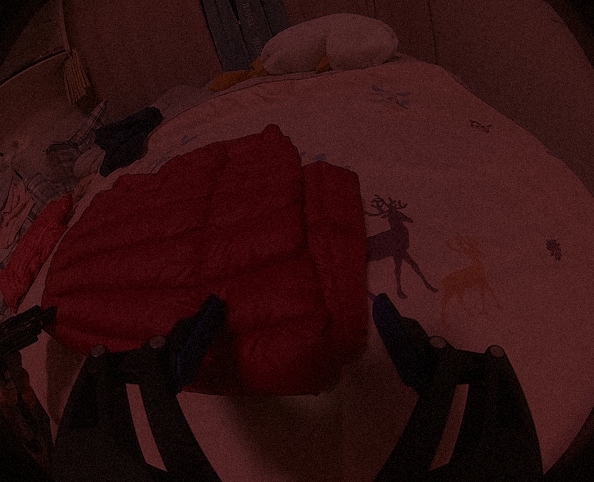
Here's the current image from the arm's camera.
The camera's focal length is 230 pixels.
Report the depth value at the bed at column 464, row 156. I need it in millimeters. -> 237 mm
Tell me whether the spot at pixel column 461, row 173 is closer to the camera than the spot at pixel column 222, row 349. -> no
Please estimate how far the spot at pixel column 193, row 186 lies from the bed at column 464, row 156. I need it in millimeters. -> 328 mm
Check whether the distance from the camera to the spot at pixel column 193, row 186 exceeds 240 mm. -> no
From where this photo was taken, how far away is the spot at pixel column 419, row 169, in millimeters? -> 238 mm
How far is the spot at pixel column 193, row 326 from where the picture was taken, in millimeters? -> 82 mm
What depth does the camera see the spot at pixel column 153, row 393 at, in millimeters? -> 44 mm
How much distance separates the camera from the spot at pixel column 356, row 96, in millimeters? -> 493 mm
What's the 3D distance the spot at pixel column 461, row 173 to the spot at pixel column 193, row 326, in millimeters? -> 298 mm
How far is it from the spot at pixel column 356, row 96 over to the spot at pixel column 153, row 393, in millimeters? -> 633 mm
